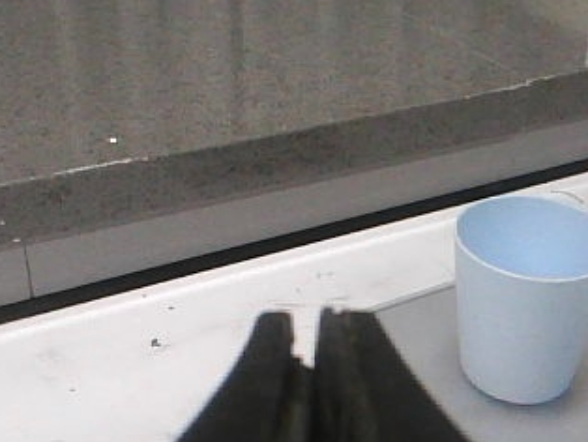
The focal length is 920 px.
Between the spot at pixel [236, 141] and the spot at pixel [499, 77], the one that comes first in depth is the spot at pixel [236, 141].
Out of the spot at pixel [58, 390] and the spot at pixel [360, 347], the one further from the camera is the spot at pixel [58, 390].
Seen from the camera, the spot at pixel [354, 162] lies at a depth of 63.7 centimeters.
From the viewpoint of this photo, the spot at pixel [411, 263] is 63.9 centimeters away.
